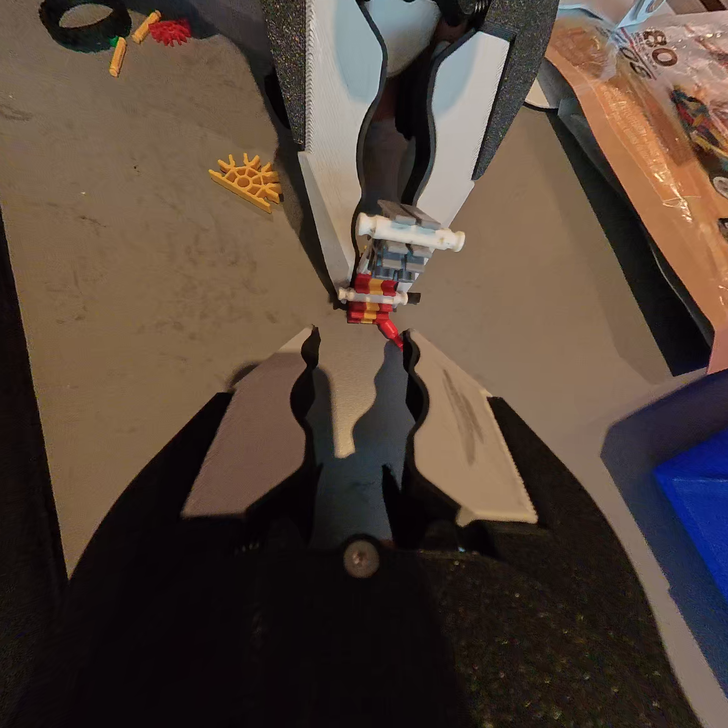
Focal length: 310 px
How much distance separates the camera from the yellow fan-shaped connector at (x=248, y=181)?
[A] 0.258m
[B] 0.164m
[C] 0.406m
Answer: [B]
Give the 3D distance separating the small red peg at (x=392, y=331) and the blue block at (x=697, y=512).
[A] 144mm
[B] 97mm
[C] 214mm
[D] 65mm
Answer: [A]
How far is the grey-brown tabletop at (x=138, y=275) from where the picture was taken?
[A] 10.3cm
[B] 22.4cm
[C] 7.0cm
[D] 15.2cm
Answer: [D]
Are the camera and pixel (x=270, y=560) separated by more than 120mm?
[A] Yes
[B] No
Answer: [B]
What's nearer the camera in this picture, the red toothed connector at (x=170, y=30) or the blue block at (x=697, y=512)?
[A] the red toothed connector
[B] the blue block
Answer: [B]
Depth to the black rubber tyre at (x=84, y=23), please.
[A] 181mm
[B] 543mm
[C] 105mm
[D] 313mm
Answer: [A]
